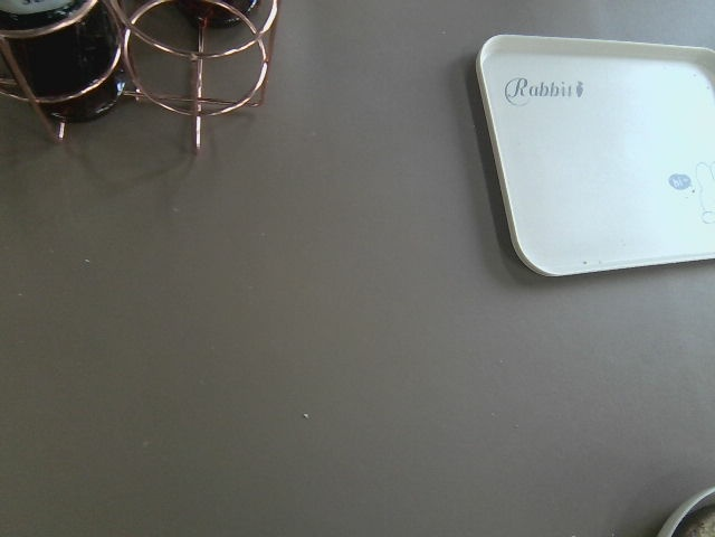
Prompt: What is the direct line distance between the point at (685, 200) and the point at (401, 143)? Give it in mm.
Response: 288 mm

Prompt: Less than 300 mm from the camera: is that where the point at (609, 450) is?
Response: No

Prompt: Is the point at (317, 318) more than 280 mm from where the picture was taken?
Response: Yes

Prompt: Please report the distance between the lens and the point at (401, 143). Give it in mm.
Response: 420 mm

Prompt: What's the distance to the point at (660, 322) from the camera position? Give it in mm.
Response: 453 mm

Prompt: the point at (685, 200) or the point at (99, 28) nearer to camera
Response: The point at (99, 28)

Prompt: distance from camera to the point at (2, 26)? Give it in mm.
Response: 259 mm

